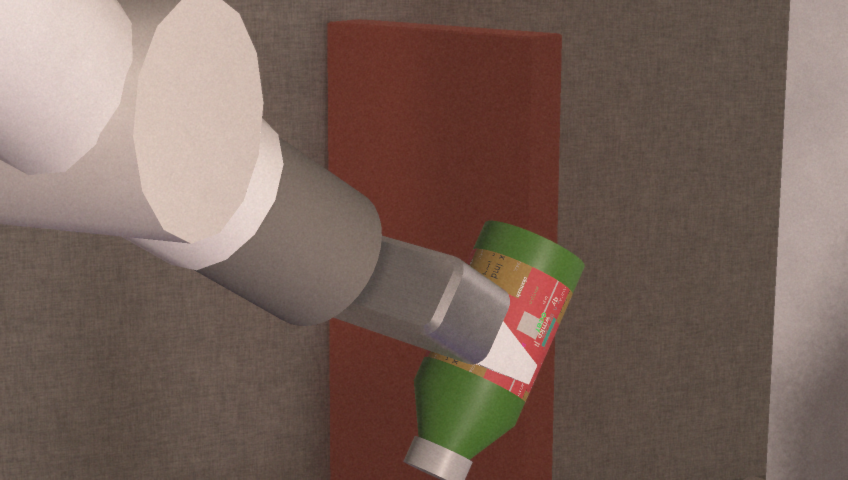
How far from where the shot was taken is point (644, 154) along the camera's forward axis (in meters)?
3.796

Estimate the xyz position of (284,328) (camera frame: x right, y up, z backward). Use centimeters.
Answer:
(-29.6, -18.8, -354.3)

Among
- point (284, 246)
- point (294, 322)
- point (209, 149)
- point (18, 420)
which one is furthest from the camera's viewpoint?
point (18, 420)

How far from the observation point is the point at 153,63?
558mm

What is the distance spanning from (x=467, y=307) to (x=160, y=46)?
0.178 meters

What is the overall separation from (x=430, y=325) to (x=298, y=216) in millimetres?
68

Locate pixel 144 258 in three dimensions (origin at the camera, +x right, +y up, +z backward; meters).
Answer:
(-0.568, -0.038, -3.397)

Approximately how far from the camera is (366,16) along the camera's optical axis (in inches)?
136.88

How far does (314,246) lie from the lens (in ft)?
2.166

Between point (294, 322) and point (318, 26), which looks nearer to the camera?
point (294, 322)

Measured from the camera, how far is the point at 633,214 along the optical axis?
3816 millimetres

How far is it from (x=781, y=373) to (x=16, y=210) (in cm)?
70.8

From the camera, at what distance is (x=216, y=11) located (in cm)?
59.3

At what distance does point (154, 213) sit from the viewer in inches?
22.32

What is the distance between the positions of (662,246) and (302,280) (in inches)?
128.04

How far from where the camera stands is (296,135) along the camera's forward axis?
3469mm

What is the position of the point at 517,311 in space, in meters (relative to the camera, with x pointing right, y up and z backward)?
(0.043, -0.033, -0.776)

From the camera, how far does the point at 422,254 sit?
26.70 inches

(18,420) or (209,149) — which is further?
(18,420)

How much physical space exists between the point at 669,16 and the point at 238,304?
116.3 centimetres

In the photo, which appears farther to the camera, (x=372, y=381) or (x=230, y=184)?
(x=372, y=381)

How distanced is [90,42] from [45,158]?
5.3cm

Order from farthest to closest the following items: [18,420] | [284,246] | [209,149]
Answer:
[18,420], [284,246], [209,149]
